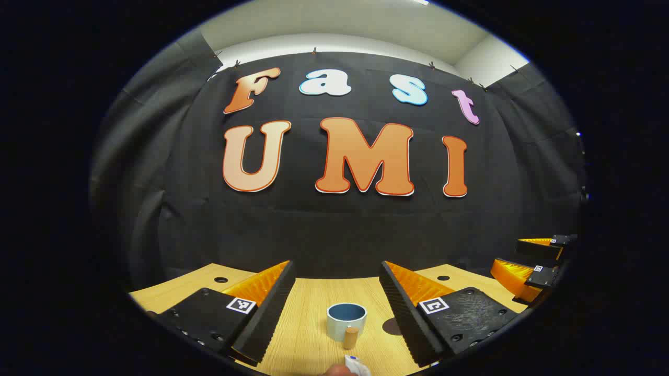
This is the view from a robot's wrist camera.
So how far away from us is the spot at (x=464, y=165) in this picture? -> roughly 559 mm
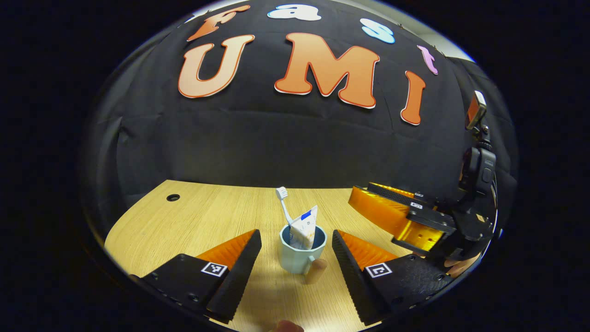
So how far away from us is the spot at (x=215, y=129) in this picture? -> roughly 486 mm
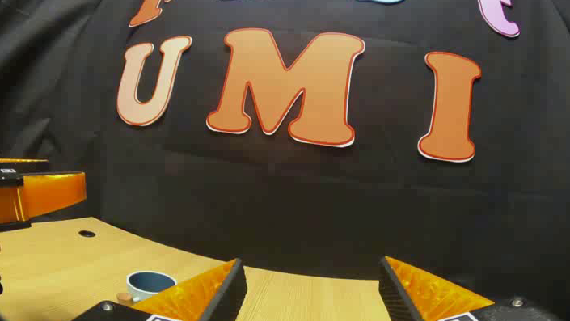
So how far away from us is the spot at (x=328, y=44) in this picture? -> roughly 538 mm
